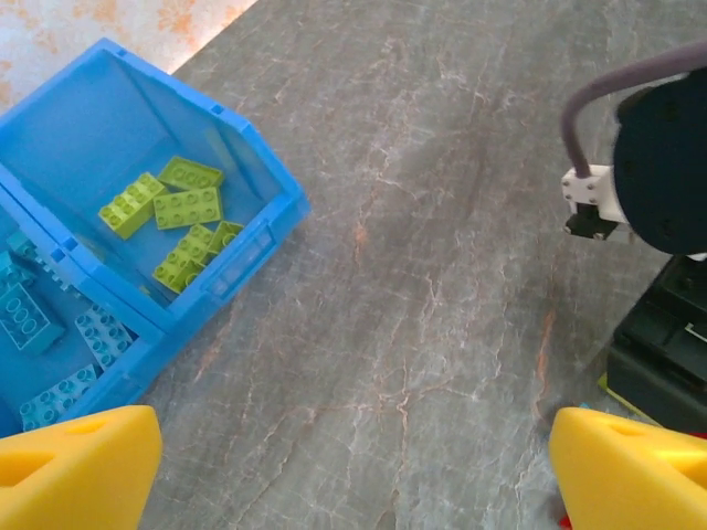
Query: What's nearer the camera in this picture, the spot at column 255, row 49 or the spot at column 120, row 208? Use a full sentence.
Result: For the spot at column 255, row 49 versus the spot at column 120, row 208, closer to the camera is the spot at column 120, row 208.
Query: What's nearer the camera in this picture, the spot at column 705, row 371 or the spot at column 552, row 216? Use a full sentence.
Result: For the spot at column 705, row 371 versus the spot at column 552, row 216, closer to the camera is the spot at column 705, row 371.
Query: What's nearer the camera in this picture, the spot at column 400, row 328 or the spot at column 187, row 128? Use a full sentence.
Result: For the spot at column 400, row 328 versus the spot at column 187, row 128, closer to the camera is the spot at column 400, row 328.
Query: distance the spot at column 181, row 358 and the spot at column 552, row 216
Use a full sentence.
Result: A string stretched from the spot at column 181, row 358 to the spot at column 552, row 216 would measure 33.6 centimetres.
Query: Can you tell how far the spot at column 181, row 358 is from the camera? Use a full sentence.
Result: Seen from the camera, the spot at column 181, row 358 lies at a depth of 36.5 centimetres.
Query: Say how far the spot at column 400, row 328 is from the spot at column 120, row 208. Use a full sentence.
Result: Going straight from the spot at column 400, row 328 to the spot at column 120, row 208 covers 29.3 centimetres.
